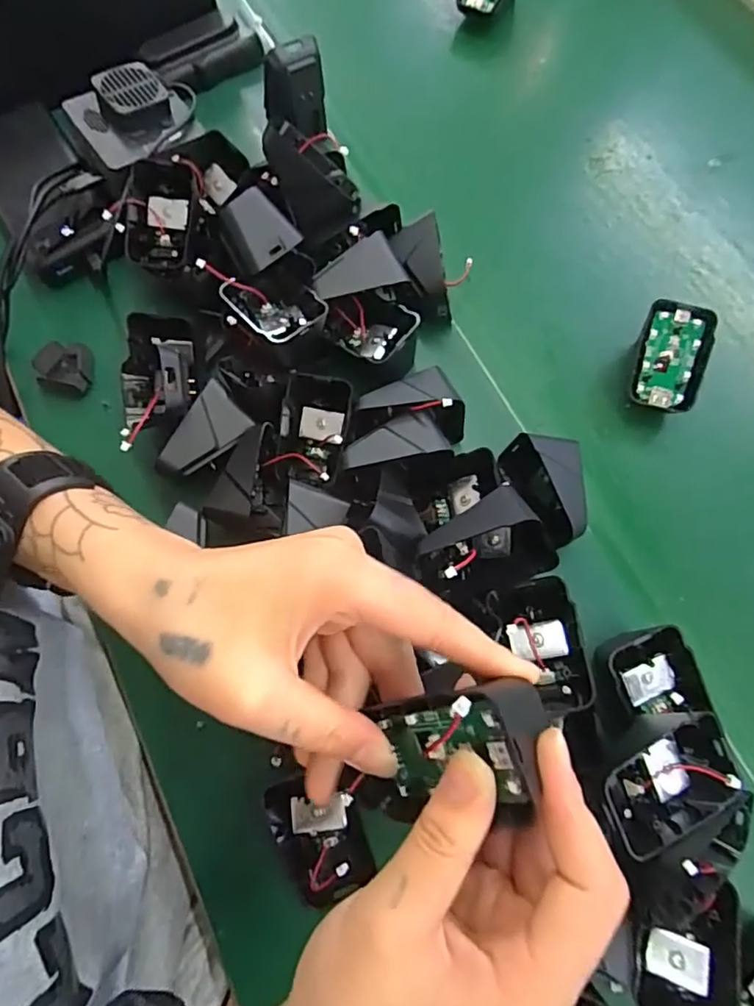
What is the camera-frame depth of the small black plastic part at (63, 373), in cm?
40.9
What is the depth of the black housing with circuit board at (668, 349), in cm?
39.1
